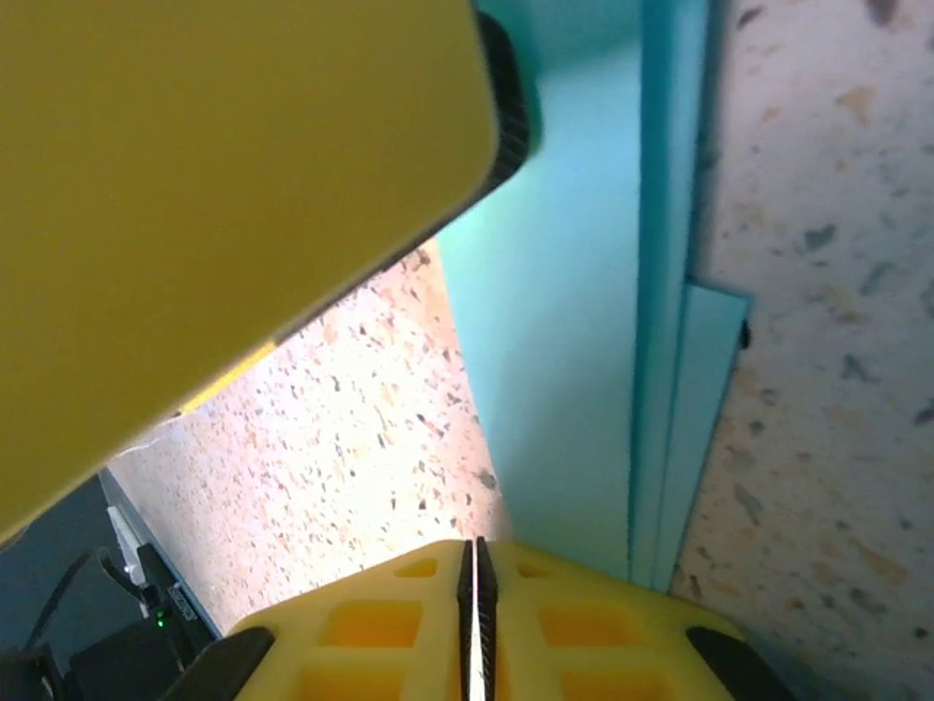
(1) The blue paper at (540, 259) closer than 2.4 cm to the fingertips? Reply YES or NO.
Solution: NO.
